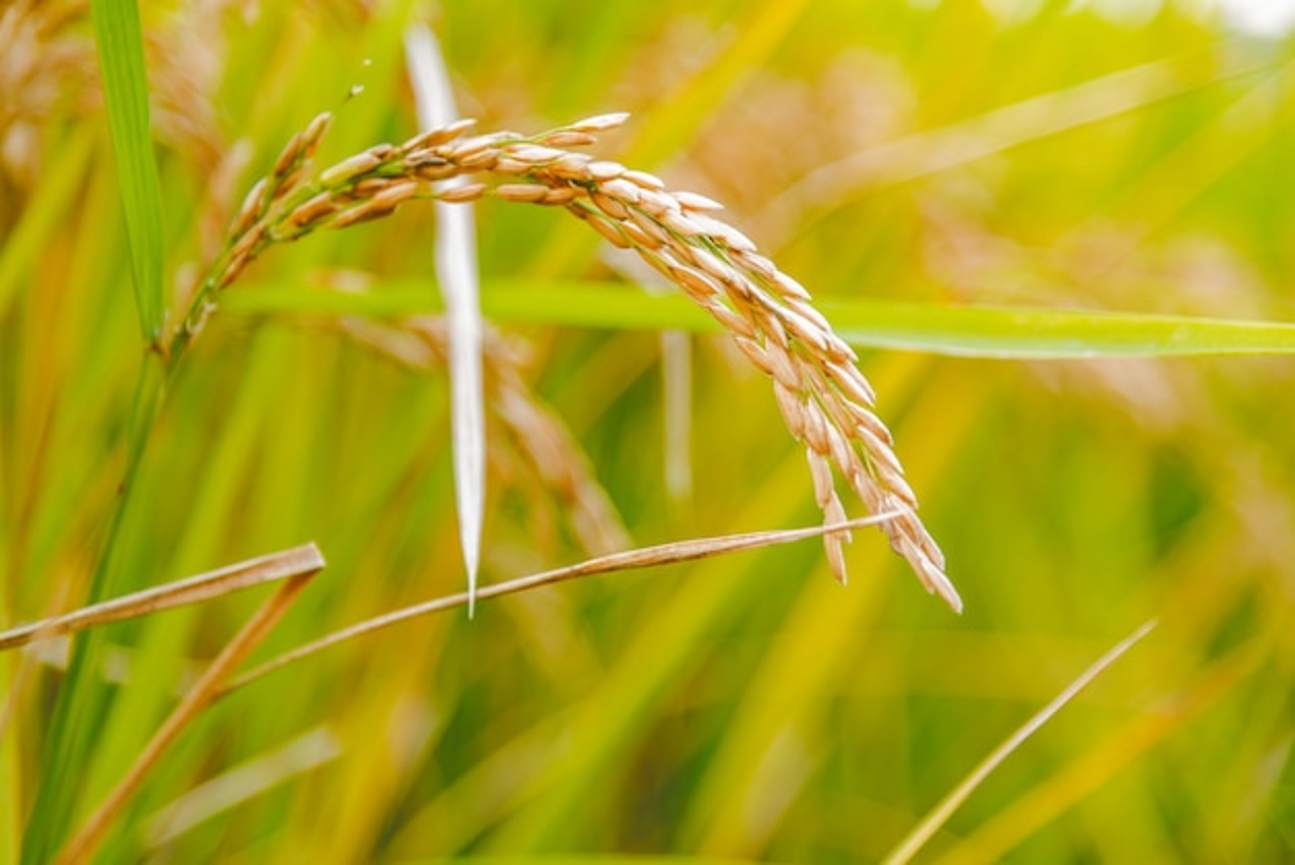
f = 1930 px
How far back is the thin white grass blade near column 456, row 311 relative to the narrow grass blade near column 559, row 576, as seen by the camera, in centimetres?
5.3 centimetres.
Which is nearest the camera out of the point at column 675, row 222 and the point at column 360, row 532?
The point at column 675, row 222.
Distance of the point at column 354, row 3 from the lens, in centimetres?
36.5 centimetres.
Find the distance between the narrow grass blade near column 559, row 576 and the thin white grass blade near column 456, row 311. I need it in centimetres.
6.7 centimetres.
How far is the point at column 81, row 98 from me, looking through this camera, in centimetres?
38.0 centimetres.
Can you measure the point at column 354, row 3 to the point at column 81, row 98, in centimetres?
6.0 centimetres.
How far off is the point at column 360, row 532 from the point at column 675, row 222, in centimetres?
19.0 centimetres.
